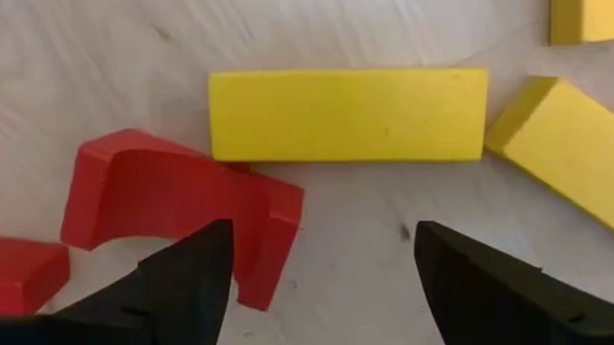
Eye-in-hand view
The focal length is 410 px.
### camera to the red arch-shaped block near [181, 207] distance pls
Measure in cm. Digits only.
12.0

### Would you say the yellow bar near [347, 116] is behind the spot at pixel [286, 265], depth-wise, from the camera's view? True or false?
false

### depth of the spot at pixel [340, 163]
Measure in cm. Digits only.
13.0

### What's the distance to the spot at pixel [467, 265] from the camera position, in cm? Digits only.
8.3

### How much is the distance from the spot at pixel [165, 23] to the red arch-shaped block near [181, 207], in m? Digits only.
0.056

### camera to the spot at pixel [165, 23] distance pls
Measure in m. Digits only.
0.120

